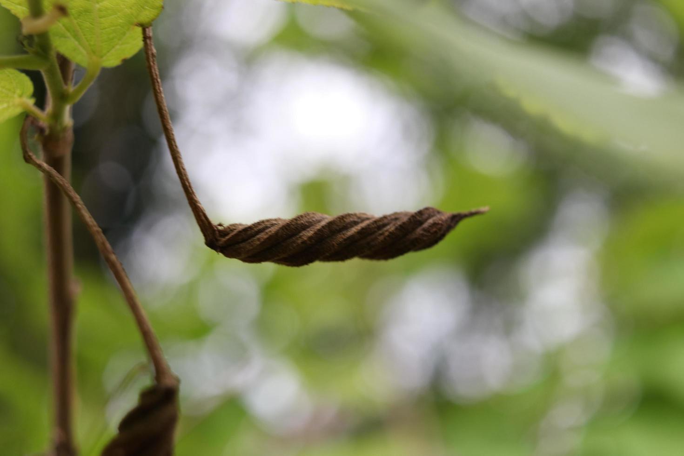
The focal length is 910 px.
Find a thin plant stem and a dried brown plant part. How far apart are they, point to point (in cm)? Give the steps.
Thin plant stem: pixel (109, 258), depth ≈ 14.9 cm
Dried brown plant part: pixel (304, 226), depth ≈ 14.0 cm
Offset across the image ≈ 3.3 cm
Depth offset = 14.9 - 14.0 = 0.9 cm
Total distance = √(offset across the image² + depth offset²) = √(3.3² + 0.9²) = 3.4 cm
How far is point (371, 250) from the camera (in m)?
0.145
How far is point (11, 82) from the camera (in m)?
0.155
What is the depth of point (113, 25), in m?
0.152
